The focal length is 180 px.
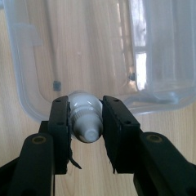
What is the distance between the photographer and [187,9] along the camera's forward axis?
293 millimetres

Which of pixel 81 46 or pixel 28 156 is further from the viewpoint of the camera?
pixel 81 46

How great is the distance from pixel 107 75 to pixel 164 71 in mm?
92

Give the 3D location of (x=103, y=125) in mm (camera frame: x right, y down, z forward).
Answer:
(3, 15, 99)

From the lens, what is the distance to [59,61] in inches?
10.32

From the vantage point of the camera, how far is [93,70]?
27.4 cm

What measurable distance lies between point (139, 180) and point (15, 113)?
23.3cm

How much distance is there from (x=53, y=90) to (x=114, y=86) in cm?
9.5

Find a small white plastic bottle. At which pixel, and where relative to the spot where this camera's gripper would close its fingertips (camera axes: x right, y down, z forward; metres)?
[85,117], offset (0.002, 0.004, -0.019)

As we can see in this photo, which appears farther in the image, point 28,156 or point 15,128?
point 15,128

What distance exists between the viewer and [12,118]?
258mm

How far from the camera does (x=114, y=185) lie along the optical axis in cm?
30.7

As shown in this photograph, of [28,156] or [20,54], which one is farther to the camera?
[20,54]

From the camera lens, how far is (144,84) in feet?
0.966

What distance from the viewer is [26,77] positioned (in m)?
0.254

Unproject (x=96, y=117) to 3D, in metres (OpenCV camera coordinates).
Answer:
(-0.001, 0.011, 0.095)

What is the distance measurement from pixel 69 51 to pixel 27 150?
22.3 cm

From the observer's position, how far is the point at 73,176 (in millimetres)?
290
